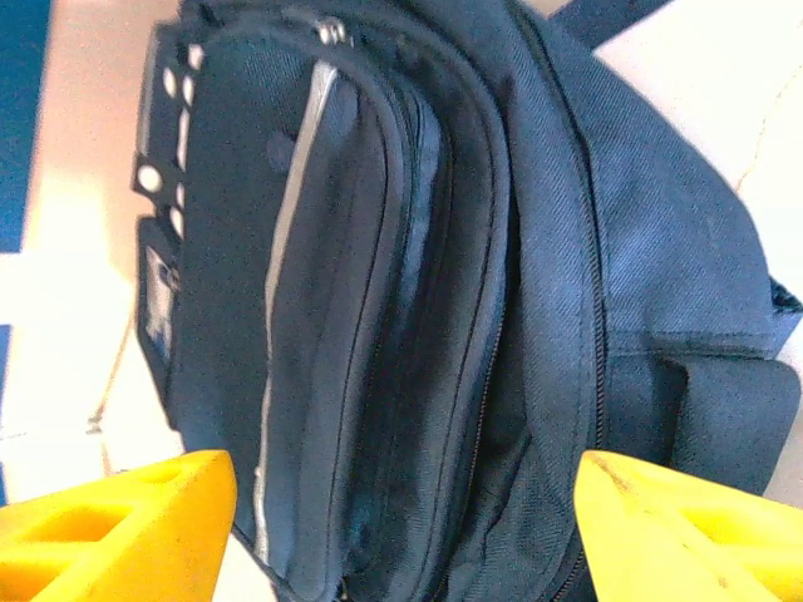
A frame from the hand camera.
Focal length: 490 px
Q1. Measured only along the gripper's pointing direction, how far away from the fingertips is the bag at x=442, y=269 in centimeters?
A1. 7.5

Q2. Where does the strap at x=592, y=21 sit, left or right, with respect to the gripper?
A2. right

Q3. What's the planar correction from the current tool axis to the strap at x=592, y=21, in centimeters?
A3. 8.2 to the right, 8.5 up

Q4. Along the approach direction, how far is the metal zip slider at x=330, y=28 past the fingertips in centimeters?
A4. 11.8

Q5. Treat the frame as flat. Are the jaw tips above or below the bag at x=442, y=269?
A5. below

